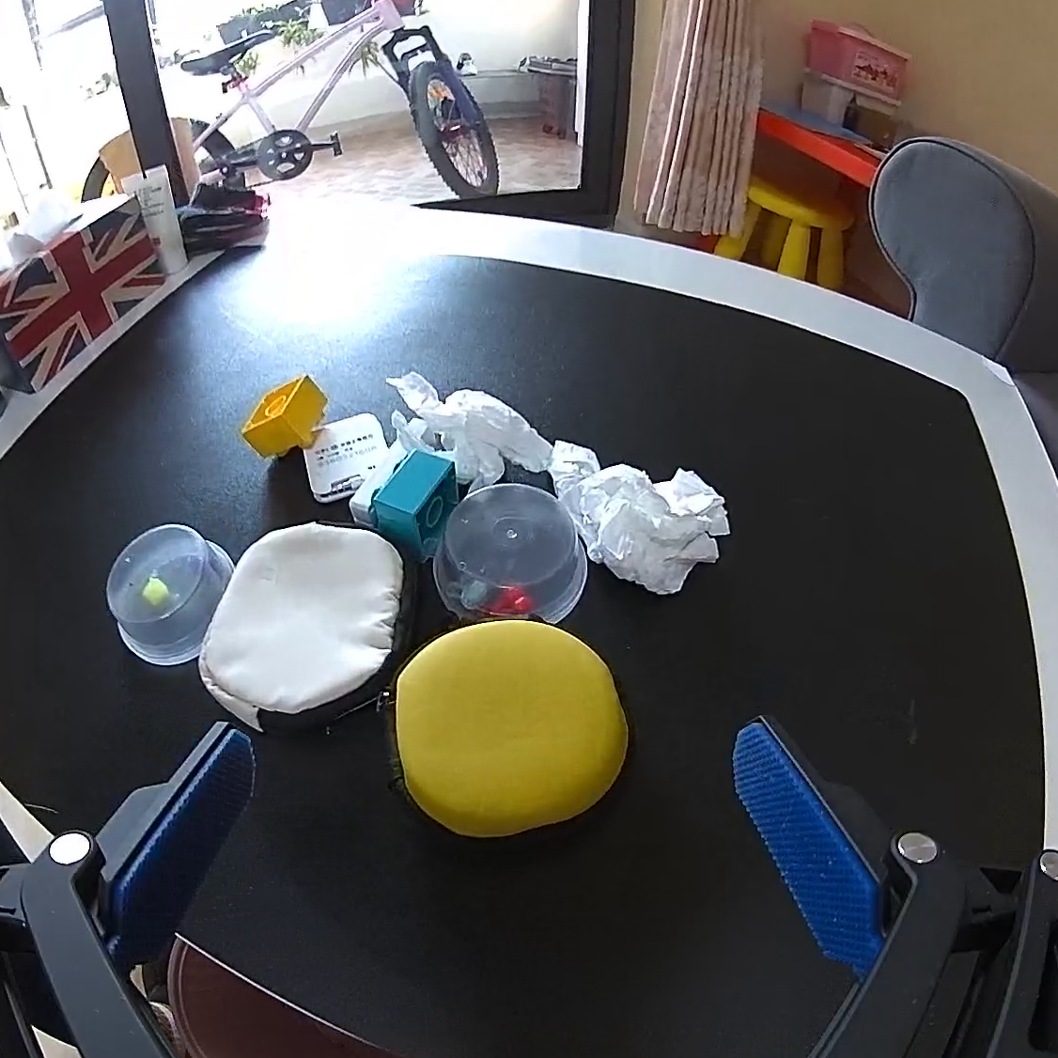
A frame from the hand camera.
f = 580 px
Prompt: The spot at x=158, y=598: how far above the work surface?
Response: ~1.8 cm

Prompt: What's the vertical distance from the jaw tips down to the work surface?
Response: ~6.5 cm

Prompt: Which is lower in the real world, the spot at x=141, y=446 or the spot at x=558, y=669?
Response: the spot at x=141, y=446

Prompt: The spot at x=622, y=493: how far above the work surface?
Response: ~2.8 cm

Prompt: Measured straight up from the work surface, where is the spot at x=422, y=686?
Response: ~2.7 cm

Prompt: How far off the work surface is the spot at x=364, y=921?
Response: ~0.0 cm

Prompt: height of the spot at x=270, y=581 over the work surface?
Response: ~1.6 cm

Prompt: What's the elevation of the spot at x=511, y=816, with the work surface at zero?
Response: ~2.6 cm

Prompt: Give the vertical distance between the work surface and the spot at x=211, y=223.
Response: ~3.0 cm

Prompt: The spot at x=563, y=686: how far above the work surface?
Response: ~2.9 cm

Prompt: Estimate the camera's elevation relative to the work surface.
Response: ~19.2 cm

